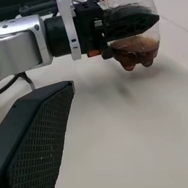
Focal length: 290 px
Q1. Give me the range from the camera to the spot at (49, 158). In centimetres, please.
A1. roughly 8.2 centimetres

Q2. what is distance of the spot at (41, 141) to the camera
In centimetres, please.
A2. roughly 7.6 centimetres

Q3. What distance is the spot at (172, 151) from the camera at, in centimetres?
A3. roughly 29.6 centimetres

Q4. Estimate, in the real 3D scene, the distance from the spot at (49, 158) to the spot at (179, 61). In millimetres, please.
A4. roughly 390 millimetres

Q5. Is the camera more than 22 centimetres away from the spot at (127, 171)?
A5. yep

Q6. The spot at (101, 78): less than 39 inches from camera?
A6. yep

